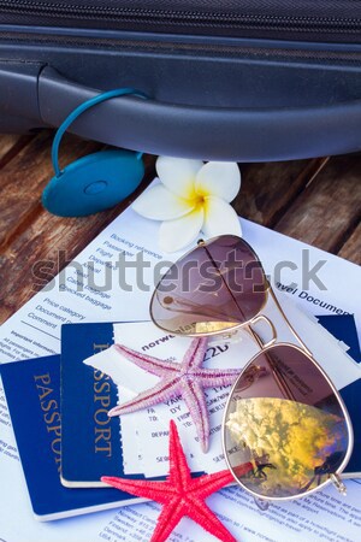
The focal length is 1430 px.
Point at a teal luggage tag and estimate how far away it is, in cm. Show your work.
Pixel: (92, 171)
Opposite edges: (69, 216), (136, 90)
Apparent size = sqrt((136 - 69)^2 + (216 - 90)^2) = 143 px
Physical size ≈ 7.5 cm
Depth = focal length * physical size / apparent size = 1430 * 7.5 / 143 = 75.0 cm
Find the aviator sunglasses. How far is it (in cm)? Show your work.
Pixel: (268, 384)
Opposite edges: (194, 249), (319, 488)
Apparent size = sqrt((319 - 194)^2 + (488 - 249)^2) = 270 px
Physical size ≈ 12.6 cm
Depth = focal length * physical size / apparent size = 1430 * 12.6 / 270 = 66.7 cm
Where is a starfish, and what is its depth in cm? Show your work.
Pixel: (178, 384)
Opposite edges: (116, 348), (232, 383)
Apparent size = sqrt((232 - 116)^2 + (383 - 348)^2) = 121 px
Physical size ≈ 5.8 cm
Depth = focal length * physical size / apparent size = 1430 * 5.8 / 121 = 68.5 cm
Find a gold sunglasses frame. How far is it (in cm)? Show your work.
Pixel: (262, 351)
Opposite edges: (202, 240), (342, 493)
Apparent size = sqrt((342 - 202)^2 + (493 - 240)^2) = 289 px
Physical size ≈ 13.6 cm
Depth = focal length * physical size / apparent size = 1430 * 13.6 / 289 = 67.3 cm
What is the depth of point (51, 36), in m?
0.736
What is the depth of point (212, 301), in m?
0.717
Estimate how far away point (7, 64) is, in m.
0.744
